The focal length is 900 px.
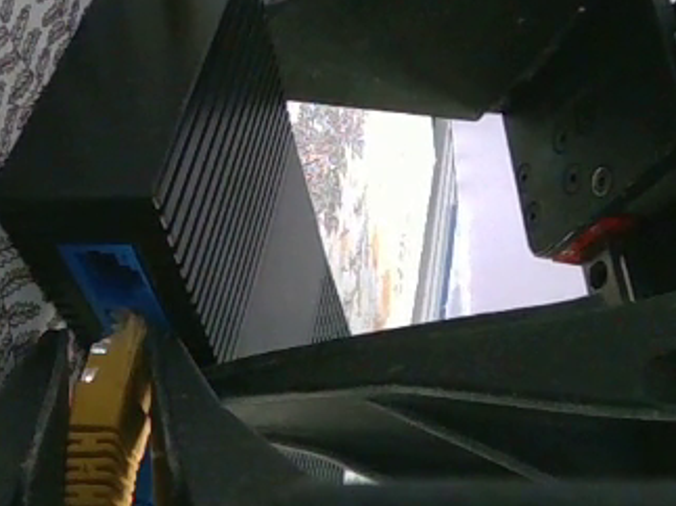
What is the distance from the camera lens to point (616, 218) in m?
0.19

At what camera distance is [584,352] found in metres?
0.13

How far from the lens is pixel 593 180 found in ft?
0.62

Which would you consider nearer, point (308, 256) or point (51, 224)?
point (51, 224)

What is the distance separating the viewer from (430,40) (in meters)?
0.19

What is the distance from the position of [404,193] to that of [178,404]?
42.5 cm

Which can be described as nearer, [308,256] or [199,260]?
[199,260]

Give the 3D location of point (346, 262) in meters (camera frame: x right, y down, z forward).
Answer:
(0.002, 0.004, 0.381)

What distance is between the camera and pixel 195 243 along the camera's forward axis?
0.470ft

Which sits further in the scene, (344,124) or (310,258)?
(344,124)

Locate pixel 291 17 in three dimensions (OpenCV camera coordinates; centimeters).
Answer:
(-0.9, -4.7, 18.1)

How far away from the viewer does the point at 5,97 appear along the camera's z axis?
0.13m

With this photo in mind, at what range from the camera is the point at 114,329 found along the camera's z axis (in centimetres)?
14.5

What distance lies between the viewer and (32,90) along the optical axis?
142mm

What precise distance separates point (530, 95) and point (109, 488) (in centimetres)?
13.0

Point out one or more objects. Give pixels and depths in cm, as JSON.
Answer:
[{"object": "black switch", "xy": [183, 155], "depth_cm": 13.7}, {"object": "yellow plug", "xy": [107, 438], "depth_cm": 12.9}]

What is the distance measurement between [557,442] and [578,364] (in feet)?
0.09
